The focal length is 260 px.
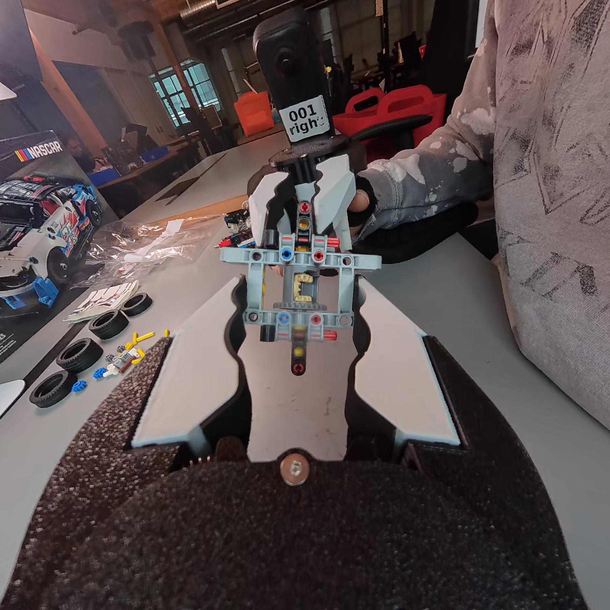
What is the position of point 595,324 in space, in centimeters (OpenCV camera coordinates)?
(16.7, 1.1, 14.7)

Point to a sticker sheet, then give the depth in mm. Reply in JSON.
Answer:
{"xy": [102, 300], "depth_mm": 449}

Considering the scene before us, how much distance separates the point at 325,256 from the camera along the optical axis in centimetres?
13.2

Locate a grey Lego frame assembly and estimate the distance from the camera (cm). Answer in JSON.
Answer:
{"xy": [299, 287], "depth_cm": 13.7}

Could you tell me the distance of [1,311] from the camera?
1.338 feet

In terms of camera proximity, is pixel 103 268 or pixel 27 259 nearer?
pixel 27 259

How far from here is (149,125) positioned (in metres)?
4.28

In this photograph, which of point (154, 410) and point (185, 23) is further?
point (185, 23)

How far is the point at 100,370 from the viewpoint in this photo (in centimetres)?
30.6

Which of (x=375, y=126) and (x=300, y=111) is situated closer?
(x=300, y=111)

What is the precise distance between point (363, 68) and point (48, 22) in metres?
4.49

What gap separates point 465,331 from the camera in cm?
22.1

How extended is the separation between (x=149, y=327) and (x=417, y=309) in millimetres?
350

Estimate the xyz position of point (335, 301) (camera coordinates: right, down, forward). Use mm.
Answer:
(35, -4, 289)

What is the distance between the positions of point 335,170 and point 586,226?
0.15m

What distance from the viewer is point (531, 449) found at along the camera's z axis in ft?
0.49

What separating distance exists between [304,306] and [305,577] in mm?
101

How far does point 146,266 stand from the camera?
494 millimetres

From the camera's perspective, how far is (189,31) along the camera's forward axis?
473.5 cm
